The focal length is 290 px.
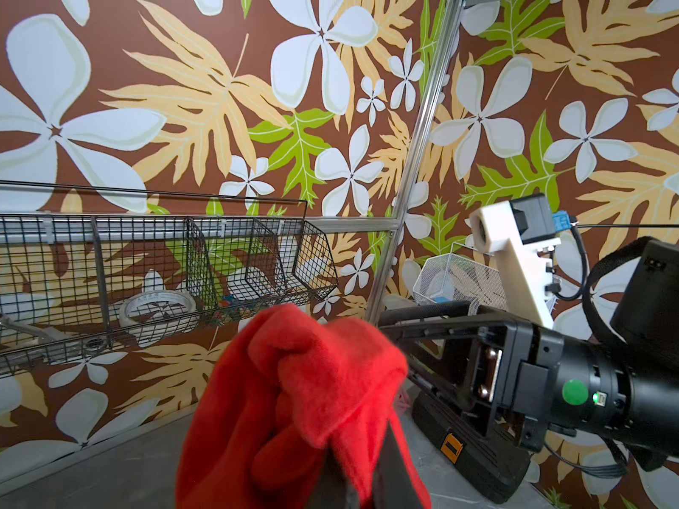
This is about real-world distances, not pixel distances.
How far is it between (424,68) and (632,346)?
2.494 ft

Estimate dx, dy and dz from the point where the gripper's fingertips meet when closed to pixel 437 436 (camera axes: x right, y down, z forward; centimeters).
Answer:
(22.2, 34.1, 54.9)

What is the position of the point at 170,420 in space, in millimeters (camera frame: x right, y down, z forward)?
(-341, 316, 614)

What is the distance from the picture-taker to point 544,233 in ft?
0.613

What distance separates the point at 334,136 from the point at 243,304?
0.377 m

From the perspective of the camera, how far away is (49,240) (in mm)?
381

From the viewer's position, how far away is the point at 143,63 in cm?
39.3

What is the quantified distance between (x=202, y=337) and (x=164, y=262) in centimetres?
18.6

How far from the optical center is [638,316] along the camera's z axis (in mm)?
159

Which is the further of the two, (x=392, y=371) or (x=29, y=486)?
(x=29, y=486)

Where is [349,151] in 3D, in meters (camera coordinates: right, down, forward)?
(0.025, -0.227, 0.668)

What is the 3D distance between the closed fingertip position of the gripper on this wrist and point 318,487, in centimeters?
3.5

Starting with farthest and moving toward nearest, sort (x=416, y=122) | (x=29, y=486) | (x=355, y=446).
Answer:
(x=416, y=122), (x=29, y=486), (x=355, y=446)

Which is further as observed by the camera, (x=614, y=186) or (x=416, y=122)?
(x=416, y=122)

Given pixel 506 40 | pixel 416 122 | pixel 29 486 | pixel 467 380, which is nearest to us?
pixel 467 380

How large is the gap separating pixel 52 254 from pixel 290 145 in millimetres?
387

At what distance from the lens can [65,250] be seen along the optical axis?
423mm

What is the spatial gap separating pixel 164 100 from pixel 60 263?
0.843 ft

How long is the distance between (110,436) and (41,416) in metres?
0.122

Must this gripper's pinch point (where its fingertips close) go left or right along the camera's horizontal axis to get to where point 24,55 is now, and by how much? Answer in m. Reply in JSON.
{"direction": "left", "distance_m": 0.345}

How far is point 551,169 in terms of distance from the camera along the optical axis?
0.569 meters

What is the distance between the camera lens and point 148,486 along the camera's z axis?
19.60 inches

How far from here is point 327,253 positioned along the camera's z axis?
29.87 inches

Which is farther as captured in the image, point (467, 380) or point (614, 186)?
point (614, 186)

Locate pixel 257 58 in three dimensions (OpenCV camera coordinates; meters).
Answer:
(-0.130, -0.298, 0.472)

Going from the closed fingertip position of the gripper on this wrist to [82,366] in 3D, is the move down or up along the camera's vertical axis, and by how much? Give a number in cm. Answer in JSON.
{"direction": "down", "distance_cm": 12.0}

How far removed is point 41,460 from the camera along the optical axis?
20.23 inches
